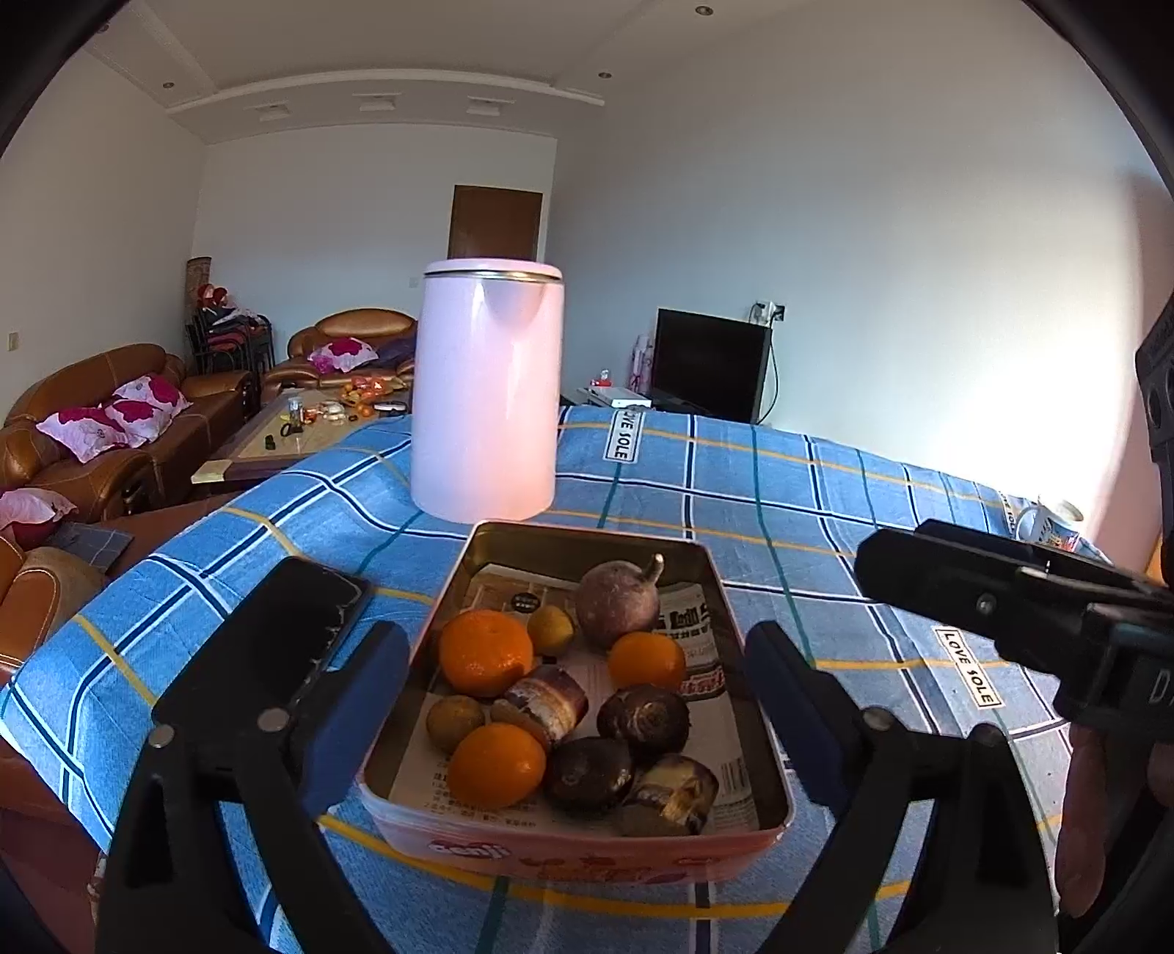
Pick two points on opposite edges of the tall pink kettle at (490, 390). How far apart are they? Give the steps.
Real size ≈ 12.2 cm
Endpoints: (413, 387), (558, 394)
Size in pixels = √((558 - 413)² + (394 - 387)²) = 145 px
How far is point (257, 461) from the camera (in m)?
1.21
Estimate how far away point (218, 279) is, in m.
2.72
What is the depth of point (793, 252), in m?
1.49
